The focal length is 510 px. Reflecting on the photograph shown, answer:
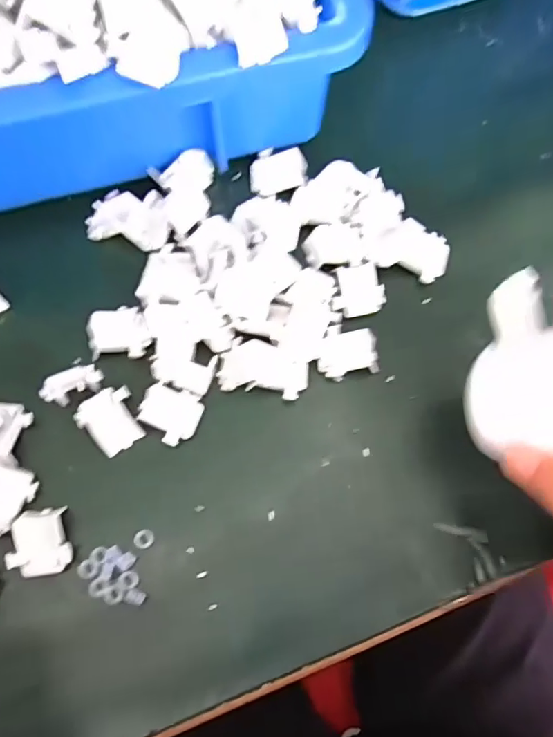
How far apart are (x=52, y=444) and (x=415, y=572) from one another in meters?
0.210

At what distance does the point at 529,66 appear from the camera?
0.394 m

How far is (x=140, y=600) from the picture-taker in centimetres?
25.1

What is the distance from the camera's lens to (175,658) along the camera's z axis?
24.4cm

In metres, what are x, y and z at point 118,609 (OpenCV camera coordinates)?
(-0.081, 0.127, 0.252)

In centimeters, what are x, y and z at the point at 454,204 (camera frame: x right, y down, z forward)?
(11.5, -9.7, 34.3)

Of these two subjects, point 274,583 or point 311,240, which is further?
point 311,240

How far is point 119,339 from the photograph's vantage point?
302 mm

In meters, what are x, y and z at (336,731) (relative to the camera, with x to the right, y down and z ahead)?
(0.058, 0.354, 0.440)

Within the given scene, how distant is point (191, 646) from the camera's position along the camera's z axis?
245 millimetres

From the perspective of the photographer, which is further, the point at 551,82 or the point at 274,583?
the point at 551,82

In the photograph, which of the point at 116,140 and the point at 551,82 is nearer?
the point at 116,140

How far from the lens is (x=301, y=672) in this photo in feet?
0.786

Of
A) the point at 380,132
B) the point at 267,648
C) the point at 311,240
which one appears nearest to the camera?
the point at 267,648

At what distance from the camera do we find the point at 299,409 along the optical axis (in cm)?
29.3

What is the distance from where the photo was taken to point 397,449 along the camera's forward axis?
28.8 centimetres

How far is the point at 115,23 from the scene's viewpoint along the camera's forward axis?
0.264 m

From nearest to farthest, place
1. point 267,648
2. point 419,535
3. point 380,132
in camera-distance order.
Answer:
point 267,648 → point 419,535 → point 380,132

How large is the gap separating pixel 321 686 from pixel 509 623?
0.689 feet

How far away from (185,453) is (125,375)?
5.6cm

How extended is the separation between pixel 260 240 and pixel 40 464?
0.577ft

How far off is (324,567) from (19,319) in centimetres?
23.0

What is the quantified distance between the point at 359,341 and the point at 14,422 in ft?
0.642
